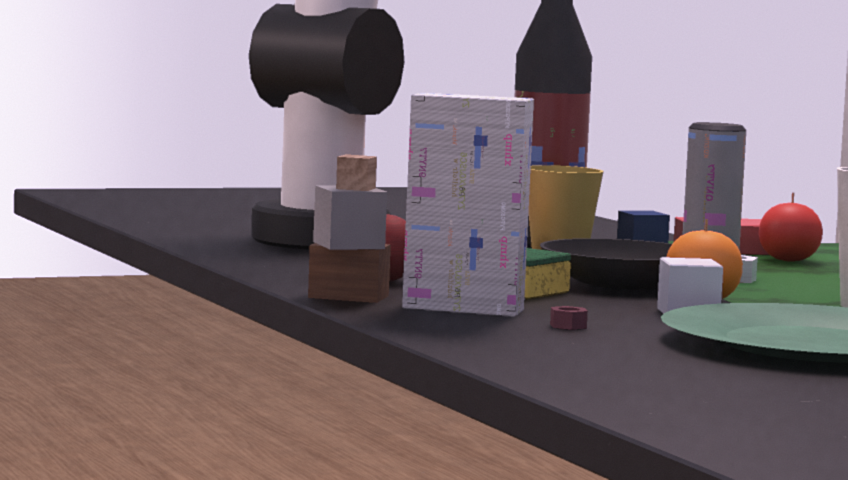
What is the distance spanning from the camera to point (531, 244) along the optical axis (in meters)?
2.06

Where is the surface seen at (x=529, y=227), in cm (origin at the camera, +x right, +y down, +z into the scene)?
(10.4, -1.2, 211.8)

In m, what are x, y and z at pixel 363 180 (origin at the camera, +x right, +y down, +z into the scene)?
(-0.048, -0.047, 1.688)

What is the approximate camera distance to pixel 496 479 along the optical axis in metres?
3.95

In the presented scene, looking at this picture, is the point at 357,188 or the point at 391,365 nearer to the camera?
the point at 391,365

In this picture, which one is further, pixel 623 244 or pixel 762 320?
pixel 623 244

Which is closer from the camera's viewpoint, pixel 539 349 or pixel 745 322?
pixel 539 349

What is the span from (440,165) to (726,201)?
15.97 inches

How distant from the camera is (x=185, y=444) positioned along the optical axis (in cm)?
413.1

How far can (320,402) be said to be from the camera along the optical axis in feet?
15.07

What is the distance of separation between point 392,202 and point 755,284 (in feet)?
2.17

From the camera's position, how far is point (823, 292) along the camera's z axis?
1859mm

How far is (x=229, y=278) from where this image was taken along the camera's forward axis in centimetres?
181.0

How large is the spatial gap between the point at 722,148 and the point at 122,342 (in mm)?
3443

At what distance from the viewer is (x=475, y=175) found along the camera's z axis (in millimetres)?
1645

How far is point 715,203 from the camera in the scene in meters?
1.96

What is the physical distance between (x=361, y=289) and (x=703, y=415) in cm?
45.9
